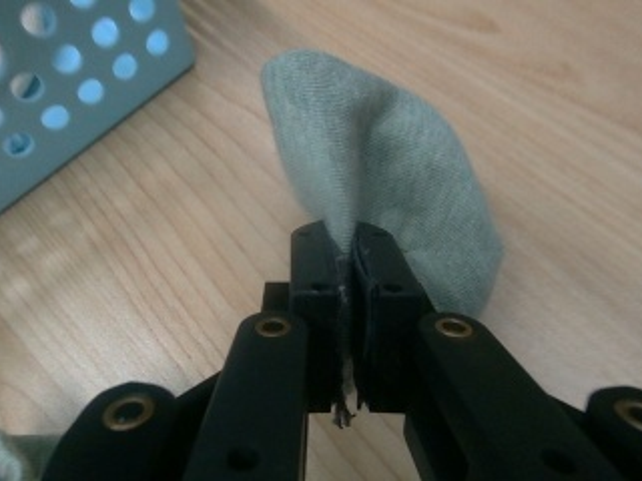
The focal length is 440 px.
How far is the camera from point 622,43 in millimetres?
180

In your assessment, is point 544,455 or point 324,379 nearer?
point 544,455

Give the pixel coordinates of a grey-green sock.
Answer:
(382,161)

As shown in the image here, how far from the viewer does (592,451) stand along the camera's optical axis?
0.049 meters

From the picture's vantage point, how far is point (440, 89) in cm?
17.3

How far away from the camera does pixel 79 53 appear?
5.28 inches

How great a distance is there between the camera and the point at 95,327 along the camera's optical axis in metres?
0.139

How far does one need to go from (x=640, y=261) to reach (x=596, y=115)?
5.7cm

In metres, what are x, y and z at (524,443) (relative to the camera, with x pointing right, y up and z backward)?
(0.023, -0.023, -0.050)

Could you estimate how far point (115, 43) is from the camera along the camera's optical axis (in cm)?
14.2

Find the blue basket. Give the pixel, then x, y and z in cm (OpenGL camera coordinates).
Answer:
(19,121), at (-9.7, 3.9, -13.4)

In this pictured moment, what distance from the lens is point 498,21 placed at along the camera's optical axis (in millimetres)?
186

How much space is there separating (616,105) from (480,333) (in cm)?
14.4

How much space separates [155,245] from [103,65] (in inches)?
2.53

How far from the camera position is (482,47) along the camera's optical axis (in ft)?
0.592

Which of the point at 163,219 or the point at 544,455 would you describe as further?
the point at 163,219

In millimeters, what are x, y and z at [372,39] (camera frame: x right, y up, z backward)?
(21, 84, -183)

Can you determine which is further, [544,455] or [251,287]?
[251,287]

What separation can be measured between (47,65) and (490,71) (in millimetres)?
159
